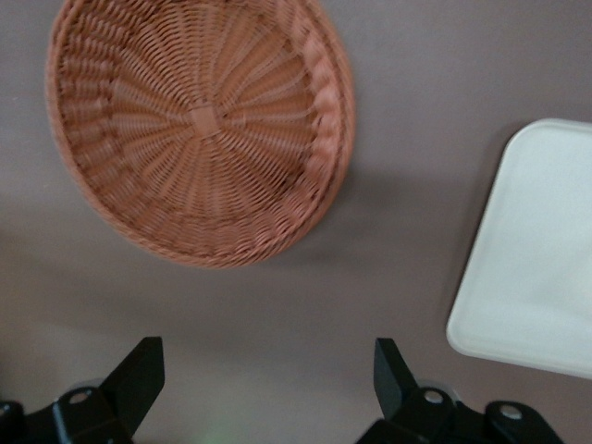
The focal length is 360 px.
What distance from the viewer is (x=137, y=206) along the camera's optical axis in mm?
390

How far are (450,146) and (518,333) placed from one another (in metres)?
0.233

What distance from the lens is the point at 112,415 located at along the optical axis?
0.094 meters

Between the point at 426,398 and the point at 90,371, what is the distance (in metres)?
0.569

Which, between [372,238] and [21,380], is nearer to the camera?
[372,238]

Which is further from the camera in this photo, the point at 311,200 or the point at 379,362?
the point at 311,200

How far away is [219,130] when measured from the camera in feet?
1.207

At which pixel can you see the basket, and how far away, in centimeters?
(199, 125), 36.9 centimeters

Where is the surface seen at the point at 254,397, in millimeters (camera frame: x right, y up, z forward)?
(-61, -237, 497)

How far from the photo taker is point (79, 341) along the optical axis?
50.8 centimetres

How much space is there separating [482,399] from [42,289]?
23.47 inches

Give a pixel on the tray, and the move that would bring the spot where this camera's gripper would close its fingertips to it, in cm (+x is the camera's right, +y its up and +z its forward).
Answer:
[532, 277], offset (26.5, -0.3, 22.3)

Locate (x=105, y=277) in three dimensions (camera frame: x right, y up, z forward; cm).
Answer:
(-25.1, -6.5, 46.5)

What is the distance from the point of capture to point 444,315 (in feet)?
1.370

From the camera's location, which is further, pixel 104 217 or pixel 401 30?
pixel 104 217

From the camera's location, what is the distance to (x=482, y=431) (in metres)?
0.096

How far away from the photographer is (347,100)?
30.1cm

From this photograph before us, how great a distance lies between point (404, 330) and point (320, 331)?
0.334ft

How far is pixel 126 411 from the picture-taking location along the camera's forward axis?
11.6 centimetres
